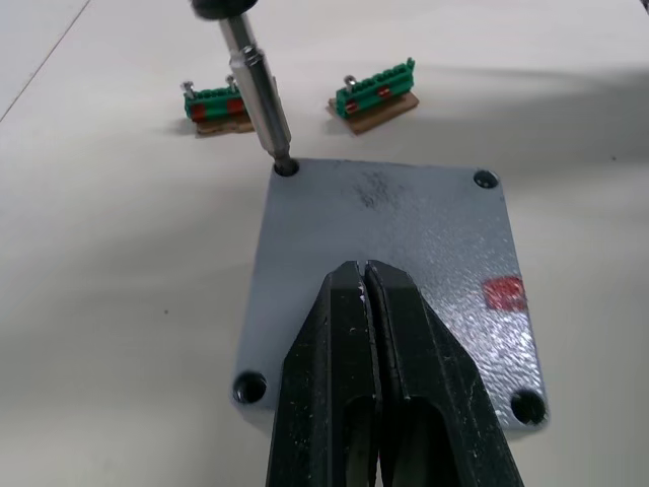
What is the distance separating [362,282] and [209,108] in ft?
0.49

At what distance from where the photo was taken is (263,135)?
12.4 cm

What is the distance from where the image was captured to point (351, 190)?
114 mm

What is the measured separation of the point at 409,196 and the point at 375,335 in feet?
0.17

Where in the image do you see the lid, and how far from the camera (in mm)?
[395,228], 108 mm

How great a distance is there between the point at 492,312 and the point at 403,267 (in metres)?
0.02

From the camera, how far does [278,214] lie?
0.11 metres

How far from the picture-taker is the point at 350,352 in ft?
0.22

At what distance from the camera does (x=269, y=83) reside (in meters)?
0.11

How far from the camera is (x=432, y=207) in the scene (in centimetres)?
11.2

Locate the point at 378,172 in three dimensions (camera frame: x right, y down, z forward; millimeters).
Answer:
(16, -20, 118)

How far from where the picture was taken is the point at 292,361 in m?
0.07

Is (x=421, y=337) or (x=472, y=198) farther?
(x=472, y=198)

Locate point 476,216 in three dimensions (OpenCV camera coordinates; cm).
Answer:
(4.2, -0.7, 11.1)

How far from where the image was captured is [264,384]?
86 millimetres

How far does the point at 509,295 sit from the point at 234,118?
0.541ft

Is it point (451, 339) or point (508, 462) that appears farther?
point (451, 339)

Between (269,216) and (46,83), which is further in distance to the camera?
(46,83)
